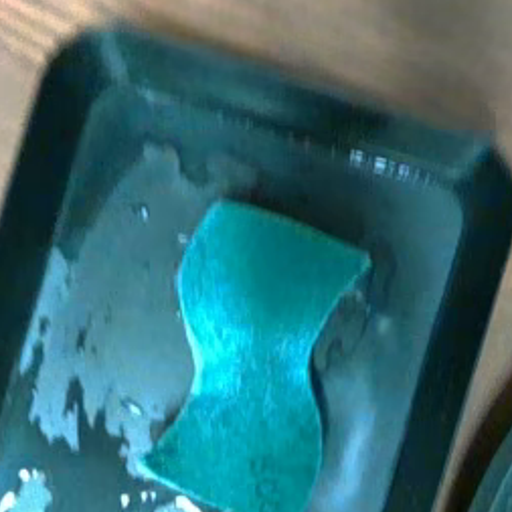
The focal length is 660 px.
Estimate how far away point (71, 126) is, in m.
0.272
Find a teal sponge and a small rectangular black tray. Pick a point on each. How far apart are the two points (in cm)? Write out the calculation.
Teal sponge: pixel (253, 359), depth: about 25.5 cm
Small rectangular black tray: pixel (17, 231), depth: about 25.8 cm
Gap in the image plane: about 10.6 cm
Depth gap = 25.8 - 25.5 = 0.3 cm
Total distance = sqrt(gap in the image plane^2 + depth gap^2) = sqrt(10.6^2 + 0.3^2) = 10.6 cm
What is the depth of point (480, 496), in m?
0.284
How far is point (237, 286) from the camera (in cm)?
25.4
